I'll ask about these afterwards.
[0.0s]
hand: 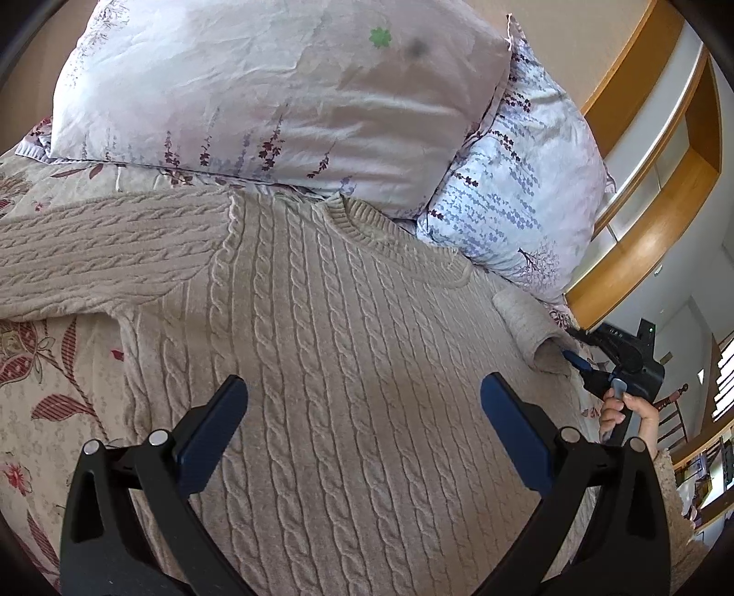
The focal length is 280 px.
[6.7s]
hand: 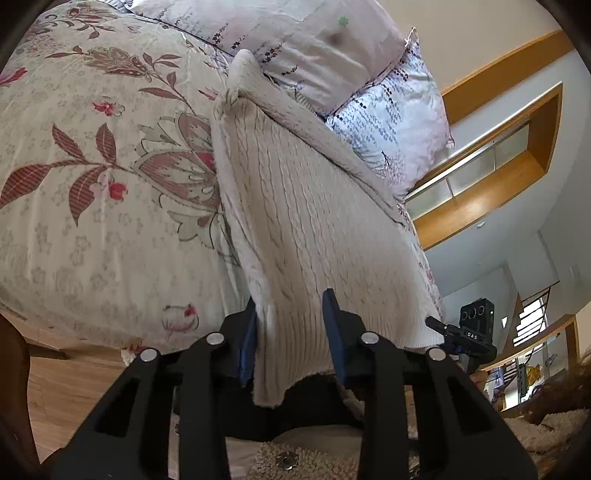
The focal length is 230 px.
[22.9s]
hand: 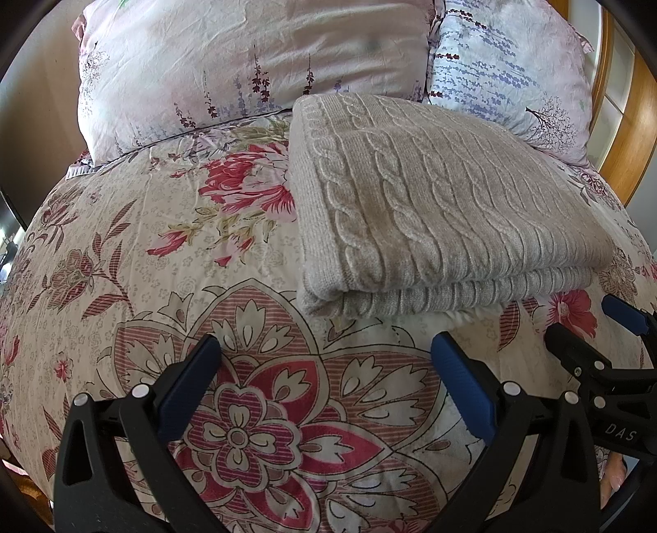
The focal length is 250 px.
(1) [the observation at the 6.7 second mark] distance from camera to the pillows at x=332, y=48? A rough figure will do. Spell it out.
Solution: thirty-two centimetres
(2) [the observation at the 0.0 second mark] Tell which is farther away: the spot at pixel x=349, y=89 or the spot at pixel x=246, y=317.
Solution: the spot at pixel x=349, y=89
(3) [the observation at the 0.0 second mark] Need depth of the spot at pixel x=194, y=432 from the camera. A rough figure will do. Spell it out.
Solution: seven centimetres
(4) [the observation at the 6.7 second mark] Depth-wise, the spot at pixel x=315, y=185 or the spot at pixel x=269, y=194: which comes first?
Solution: the spot at pixel x=269, y=194
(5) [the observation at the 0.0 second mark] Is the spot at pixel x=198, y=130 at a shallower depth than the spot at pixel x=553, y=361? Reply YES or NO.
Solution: YES
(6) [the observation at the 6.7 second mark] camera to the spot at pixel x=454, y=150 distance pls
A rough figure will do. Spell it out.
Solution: seventy-nine centimetres
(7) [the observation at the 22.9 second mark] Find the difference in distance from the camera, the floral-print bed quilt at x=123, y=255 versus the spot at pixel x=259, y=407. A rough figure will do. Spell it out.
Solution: five centimetres
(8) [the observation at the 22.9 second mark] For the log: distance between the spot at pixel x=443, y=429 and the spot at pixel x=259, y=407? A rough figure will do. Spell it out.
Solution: eight centimetres
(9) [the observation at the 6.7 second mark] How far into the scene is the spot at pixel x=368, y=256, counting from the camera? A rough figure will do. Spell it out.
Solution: twenty-seven centimetres
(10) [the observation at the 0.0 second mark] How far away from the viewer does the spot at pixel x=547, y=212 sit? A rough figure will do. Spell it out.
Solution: thirty-eight centimetres
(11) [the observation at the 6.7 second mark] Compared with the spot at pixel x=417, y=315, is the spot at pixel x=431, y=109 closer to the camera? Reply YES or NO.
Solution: NO
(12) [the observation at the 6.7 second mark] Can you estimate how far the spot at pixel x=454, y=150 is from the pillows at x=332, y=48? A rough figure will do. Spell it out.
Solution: eighty-one centimetres
